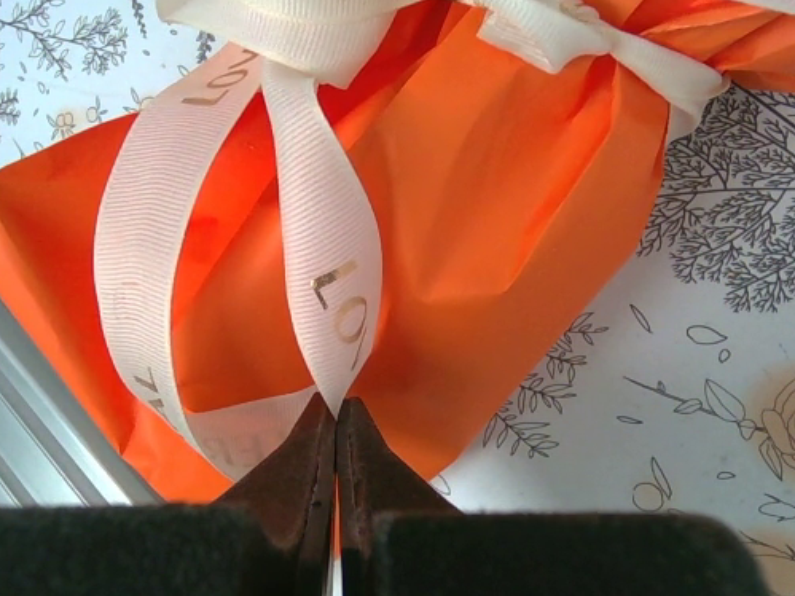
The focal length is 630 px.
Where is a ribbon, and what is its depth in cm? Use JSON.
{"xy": [305, 13], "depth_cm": 10.6}
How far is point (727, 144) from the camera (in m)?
0.15
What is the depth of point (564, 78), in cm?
11.3
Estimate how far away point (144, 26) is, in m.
0.23
